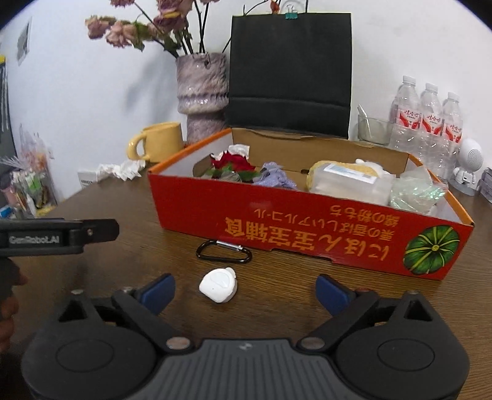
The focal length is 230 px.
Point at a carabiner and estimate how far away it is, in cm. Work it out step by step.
Pixel: (207, 243)
Edges: (197, 248), (252, 254)
Apparent size = √((252 - 197)² + (254 - 248)²) = 55 px
Real size ≈ 5.6 cm
Depth = focal length × real size / apparent size = 230 × 5.6 / 55 = 23.4 cm
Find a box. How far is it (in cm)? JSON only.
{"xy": [349, 232], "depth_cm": 17.9}
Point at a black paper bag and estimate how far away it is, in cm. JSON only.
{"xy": [291, 68], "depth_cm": 37.1}
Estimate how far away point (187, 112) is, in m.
0.482
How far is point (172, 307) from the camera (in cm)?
16.9
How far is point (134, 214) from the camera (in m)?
0.293
